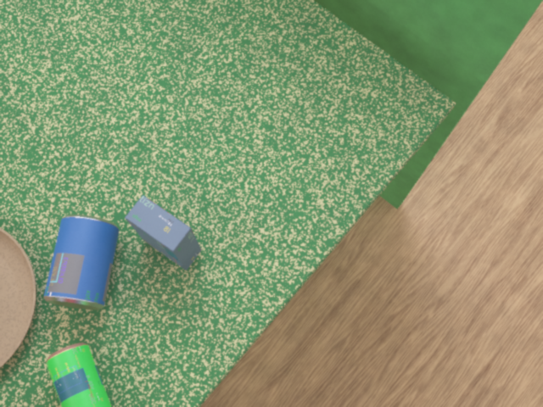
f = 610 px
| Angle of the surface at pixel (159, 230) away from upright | 90° |
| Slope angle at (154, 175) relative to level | 0° |
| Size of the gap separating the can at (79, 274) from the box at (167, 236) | 28 millimetres |
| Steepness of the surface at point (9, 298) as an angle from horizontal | 0° |
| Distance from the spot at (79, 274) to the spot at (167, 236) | 127 millimetres |
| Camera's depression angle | 73° |
